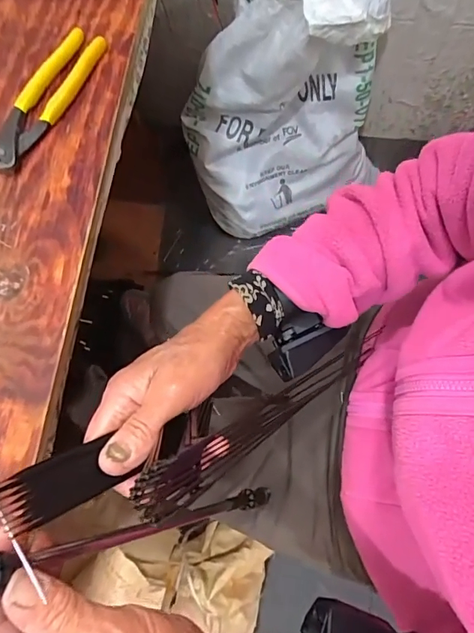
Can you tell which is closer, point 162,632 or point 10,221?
point 162,632

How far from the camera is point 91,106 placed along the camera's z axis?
16.90 inches

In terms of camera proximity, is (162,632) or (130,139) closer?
(162,632)

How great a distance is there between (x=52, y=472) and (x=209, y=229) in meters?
1.007

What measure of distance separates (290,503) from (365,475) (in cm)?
14.0

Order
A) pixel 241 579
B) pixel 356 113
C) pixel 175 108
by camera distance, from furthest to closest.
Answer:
1. pixel 175 108
2. pixel 356 113
3. pixel 241 579

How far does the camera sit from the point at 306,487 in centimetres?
49.0

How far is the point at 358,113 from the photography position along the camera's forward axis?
0.951m

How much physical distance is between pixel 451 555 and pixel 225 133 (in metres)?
0.893

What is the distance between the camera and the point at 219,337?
30.8cm

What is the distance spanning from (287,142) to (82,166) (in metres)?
0.690

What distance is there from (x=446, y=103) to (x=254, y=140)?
58.7 cm

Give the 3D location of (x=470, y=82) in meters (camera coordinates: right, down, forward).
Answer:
(0.617, -0.617, 1.002)

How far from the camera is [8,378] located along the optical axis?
0.368m

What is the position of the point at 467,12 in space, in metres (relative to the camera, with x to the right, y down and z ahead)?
(0.512, -0.673, 0.833)

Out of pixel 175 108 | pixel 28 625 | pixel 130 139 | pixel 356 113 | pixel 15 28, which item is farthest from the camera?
pixel 175 108

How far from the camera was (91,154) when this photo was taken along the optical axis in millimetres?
409

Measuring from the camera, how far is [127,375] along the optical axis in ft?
0.972

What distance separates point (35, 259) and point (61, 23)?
27.1 cm

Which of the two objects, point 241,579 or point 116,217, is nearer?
point 241,579

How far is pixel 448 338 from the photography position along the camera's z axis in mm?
243

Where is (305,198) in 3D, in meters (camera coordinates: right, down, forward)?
(0.191, -0.317, 1.090)

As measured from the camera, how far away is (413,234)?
0.308 metres
